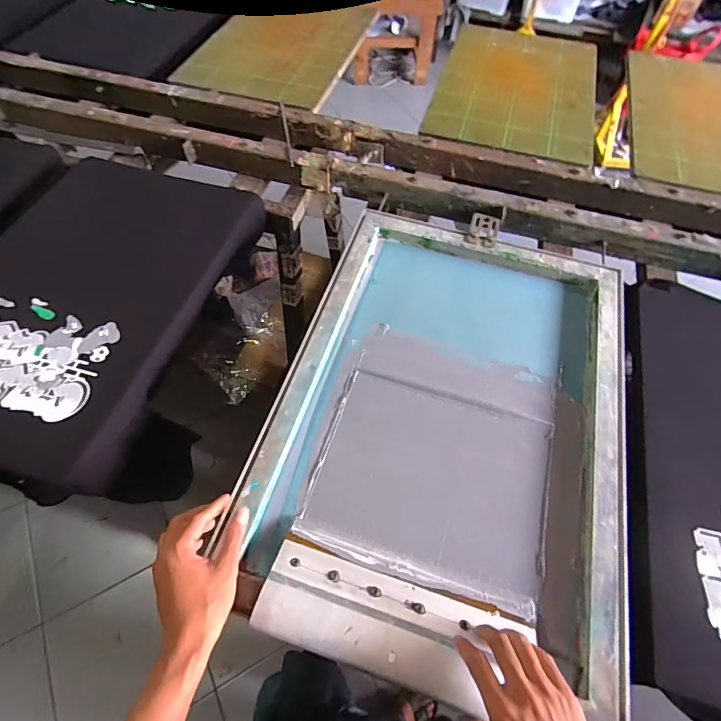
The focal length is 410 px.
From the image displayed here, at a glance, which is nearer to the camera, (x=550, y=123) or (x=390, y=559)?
(x=390, y=559)

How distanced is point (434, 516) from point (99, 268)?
0.695 metres

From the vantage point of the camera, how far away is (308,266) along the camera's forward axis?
1682 mm

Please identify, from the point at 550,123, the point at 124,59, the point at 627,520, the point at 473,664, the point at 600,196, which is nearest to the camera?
the point at 473,664

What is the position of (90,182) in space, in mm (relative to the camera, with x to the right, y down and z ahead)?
(-535, -353, 818)

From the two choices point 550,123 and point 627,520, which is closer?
point 627,520

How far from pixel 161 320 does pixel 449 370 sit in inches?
19.19

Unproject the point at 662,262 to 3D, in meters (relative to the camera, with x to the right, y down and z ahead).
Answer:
(0.589, -0.191, 0.805)

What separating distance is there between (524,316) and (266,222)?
58.4 centimetres

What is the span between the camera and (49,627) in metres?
1.276

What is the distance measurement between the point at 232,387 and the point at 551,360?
1.020m

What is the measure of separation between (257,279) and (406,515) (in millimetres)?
1335

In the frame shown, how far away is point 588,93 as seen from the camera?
115.0 cm

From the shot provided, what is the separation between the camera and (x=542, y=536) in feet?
1.734

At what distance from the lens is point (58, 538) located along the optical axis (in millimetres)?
1299

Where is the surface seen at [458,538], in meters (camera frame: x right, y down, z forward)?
(0.125, 0.226, 0.523)

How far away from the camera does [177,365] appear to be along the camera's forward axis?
53.06 inches

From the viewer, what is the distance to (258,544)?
1.712 ft

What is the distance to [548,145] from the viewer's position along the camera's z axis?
100.6 centimetres

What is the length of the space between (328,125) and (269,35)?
0.596m

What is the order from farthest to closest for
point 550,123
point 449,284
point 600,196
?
point 550,123 → point 600,196 → point 449,284

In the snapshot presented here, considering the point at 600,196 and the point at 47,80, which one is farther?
the point at 47,80

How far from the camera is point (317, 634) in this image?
1.372 feet
